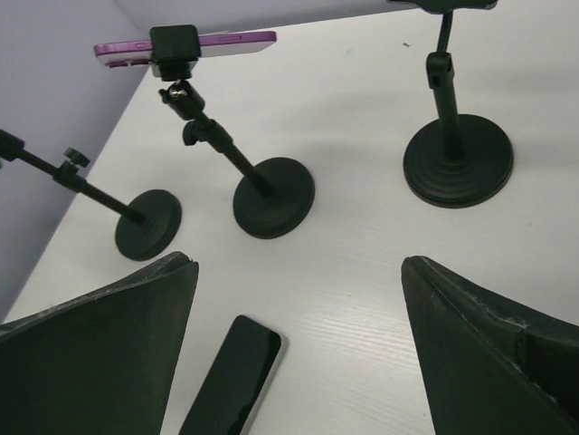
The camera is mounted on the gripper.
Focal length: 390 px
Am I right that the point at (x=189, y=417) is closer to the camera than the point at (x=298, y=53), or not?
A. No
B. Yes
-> B. Yes
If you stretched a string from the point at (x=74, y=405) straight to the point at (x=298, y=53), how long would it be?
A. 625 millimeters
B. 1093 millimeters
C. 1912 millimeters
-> A. 625 millimeters
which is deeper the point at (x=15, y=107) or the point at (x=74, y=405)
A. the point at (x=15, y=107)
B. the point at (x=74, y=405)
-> A. the point at (x=15, y=107)
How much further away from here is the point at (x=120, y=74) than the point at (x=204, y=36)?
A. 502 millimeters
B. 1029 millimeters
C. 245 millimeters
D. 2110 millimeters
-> A. 502 millimeters
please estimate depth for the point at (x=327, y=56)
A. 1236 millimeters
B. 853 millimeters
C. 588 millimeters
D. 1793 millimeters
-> C. 588 millimeters
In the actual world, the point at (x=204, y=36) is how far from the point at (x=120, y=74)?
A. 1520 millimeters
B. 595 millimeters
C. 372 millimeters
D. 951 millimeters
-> B. 595 millimeters
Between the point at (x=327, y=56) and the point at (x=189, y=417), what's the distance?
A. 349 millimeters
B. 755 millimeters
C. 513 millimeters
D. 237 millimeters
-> C. 513 millimeters
